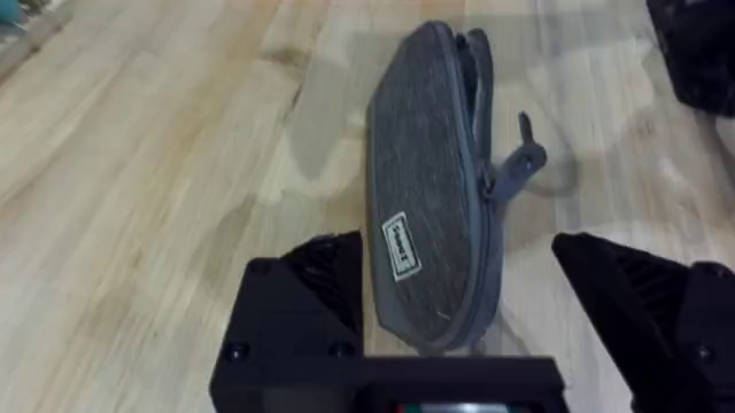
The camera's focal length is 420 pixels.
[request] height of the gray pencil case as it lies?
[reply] About 4.5 in
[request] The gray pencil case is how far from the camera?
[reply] About 8.8 in
